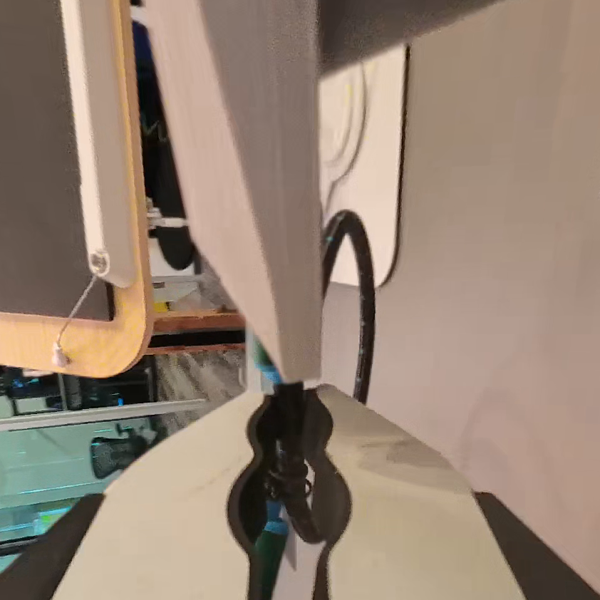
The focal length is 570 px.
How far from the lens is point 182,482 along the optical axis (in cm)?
9.1

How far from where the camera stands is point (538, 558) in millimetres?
75

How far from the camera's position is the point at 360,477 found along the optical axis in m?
0.093

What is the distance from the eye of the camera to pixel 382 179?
394mm

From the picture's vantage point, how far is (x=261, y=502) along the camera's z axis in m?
0.099
